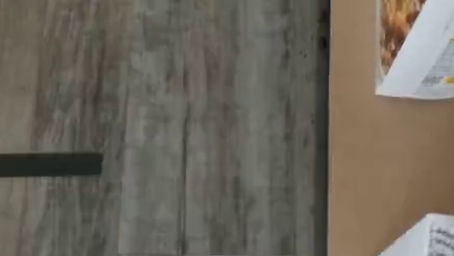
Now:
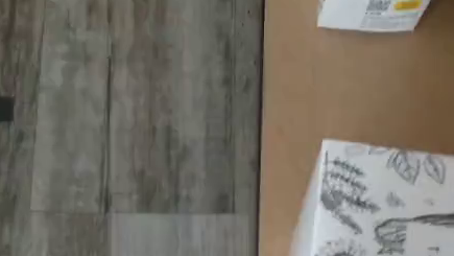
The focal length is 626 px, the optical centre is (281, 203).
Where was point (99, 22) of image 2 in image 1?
[176, 87]
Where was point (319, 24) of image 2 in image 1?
[377, 93]
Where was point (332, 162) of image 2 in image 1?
[435, 231]
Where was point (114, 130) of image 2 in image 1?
[189, 181]
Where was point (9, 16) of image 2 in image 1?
[97, 81]
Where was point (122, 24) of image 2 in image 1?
[196, 88]
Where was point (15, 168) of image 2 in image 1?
[103, 216]
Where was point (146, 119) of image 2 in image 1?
[217, 172]
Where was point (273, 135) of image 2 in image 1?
[339, 189]
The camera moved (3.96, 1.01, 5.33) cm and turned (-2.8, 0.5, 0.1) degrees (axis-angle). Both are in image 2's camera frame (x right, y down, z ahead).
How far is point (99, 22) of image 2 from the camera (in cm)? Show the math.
Match in image 1: (176, 87)
Lens distortion: small
With the camera's turn undone = (176, 87) rotated by (2.8, -0.5, -0.1) degrees = (169, 55)
Shift in x = 169 - 99 = 70 px
Pixels from centre = 169 - 281 = -112 px
Depth = (focal length * move right - pixels from centre * move ahead) / shift = (626 * 3.96 - (-112) * 5.33) / 70 = (2478.96 - (-596.96)) / 70 = 3075.92 / 70 = 43.9 cm
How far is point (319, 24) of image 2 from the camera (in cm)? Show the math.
Match in image 1: (377, 93)
Lens distortion: small
With the camera's turn undone = (377, 93) rotated by (2.8, -0.5, -0.1) degrees = (372, 61)
Shift in x = 372 - 319 = 53 px
Pixels from centre = 372 - 281 = 91 px
Depth = (focal length * move right - pixels from centre * move ahead) / shift = (626 * 3.96 - 91 * 5.33) / 53 = (2478.96 - 485.03) / 53 = 1993.93 / 53 = 37.6 cm
